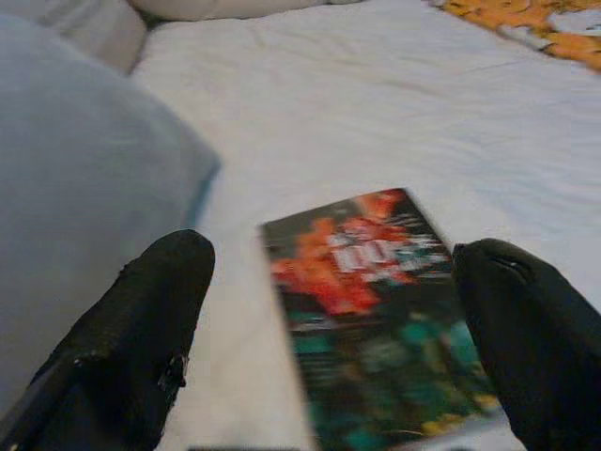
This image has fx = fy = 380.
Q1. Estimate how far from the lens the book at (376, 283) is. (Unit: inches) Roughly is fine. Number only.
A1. 12

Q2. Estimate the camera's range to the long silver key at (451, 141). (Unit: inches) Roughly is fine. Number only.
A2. no long silver key in this image

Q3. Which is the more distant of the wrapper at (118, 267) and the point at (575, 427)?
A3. not found

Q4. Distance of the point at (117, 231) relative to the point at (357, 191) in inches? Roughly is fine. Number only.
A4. 10

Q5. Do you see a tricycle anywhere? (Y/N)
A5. N

